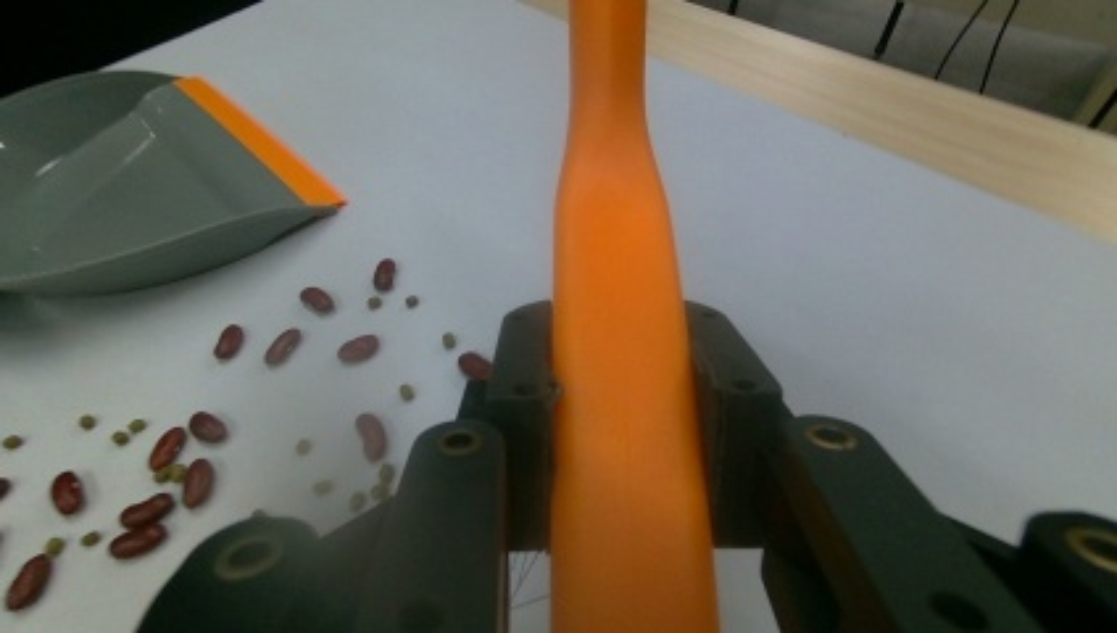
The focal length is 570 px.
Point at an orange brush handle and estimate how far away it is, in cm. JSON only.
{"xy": [630, 515], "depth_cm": 7.3}
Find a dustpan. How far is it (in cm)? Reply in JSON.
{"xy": [154, 185], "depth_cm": 28.0}
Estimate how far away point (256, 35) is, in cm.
37.8
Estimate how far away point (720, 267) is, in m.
0.214
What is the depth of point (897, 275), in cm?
20.5
